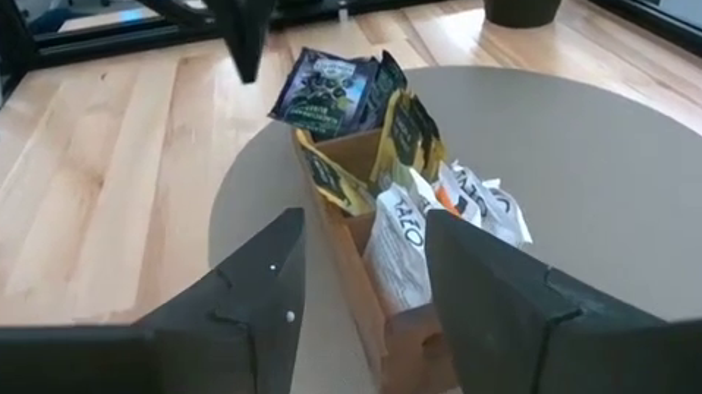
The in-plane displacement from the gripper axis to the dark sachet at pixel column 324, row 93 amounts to 1.2 centimetres left and 2.6 centimetres down.
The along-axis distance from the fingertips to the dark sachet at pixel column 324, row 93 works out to 23.3 centimetres.
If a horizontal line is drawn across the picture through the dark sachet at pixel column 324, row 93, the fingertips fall below it.
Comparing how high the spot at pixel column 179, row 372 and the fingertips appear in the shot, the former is lower.
